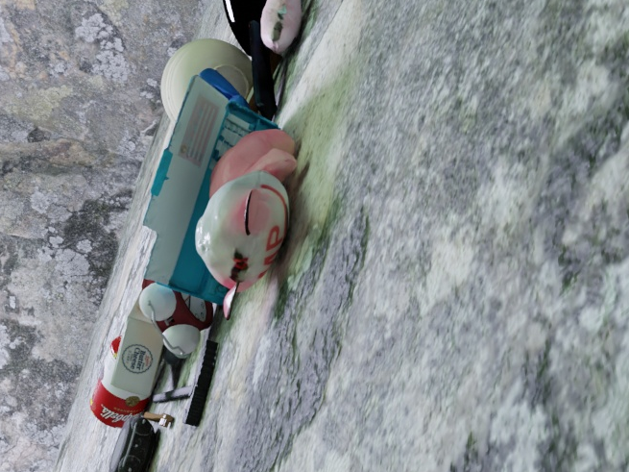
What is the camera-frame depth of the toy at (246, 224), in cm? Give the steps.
Edges: (280, 129), (224, 317)
Physical size across the view ≈ 19.7 cm
Apparent size = √((280 - 224)² + (317 - 129)²) = 196 px
Focal length ≈ 880 px
Distance from the camera = focal length × physical size / apparent size = 880 × 19.7 / 196 = 88.4 cm
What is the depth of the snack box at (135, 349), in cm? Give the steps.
Edges: (137, 299), (115, 394)
Physical size across the view ≈ 13.9 cm
Apparent size = √((137 - 115)² + (394 - 299)²) = 98 px
Distance from the camera = focal length × physical size / apparent size = 880 × 13.9 / 98 = 124.8 cm
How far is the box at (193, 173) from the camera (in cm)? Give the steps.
Edges: (217, 72), (150, 279)
Physical size across the view ≈ 24.7 cm
Apparent size = √((217 - 150)² + (279 - 72)²) = 218 px
Distance from the camera = focal length × physical size / apparent size = 880 × 24.7 / 218 = 99.7 cm
